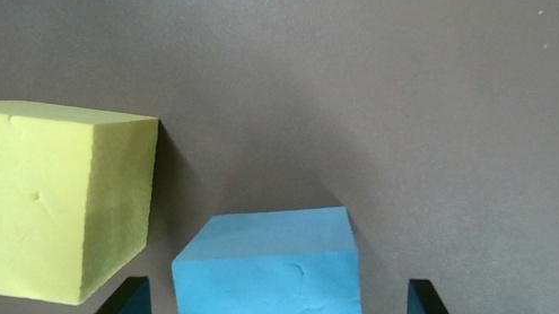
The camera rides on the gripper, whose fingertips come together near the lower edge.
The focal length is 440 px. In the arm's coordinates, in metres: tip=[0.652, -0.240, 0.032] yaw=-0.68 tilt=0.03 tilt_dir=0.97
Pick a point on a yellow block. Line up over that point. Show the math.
Yellow block: pixel (47, 183)
Spot straight below the gripper: (278, 303)
Gap right in the picture ≈ -0.072 m
Gap up in the picture ≈ 0.051 m
Picture right, in the arm's axes = (cos(yaw), sin(yaw)) = (cos(-0.68), sin(-0.68)) = (0.778, -0.629)
Picture up, in the arm's axes = (-sin(yaw), cos(yaw)) = (0.629, 0.778)
Move = gap right × picture right + gap up × picture up = -0.072 × (0.778, -0.629) + 0.051 × (0.629, 0.778) = (-0.024, 0.085) m
Goal = tip + move = (0.652, -0.240) + (-0.024, 0.085) = (0.628, -0.155) m
Distance to move = √((-0.024)² + 0.085²) = 0.088 m
Lined up before the move (within 0.02 m)? 0.088 ≥ 0.02, so no
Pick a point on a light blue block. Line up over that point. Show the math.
Light blue block: pixel (269, 282)
Spot straight below the gripper: (278, 303)
Gap right in the picture ≈ -0.002 m
Gap up in the picture ≈ 0.017 m
Picture right, in the arm's axes = (cos(yaw), sin(yaw)) = (cos(-0.68), sin(-0.68)) = (0.778, -0.629)
Picture up, in the arm's axes = (-sin(yaw), cos(yaw)) = (0.629, 0.778)
Move = gap right × picture right + gap up × picture up = -0.002 × (0.778, -0.629) + 0.017 × (0.629, 0.778) = (0.009, 0.014) m
Goal = tip + move = (0.652, -0.240) + (0.009, 0.014) = (0.661, -0.226) m
Distance to move = √(0.009² + 0.014²) = 0.017 m
Lined up before the move (within 0.02 m)? 0.017 < 0.02, so yes
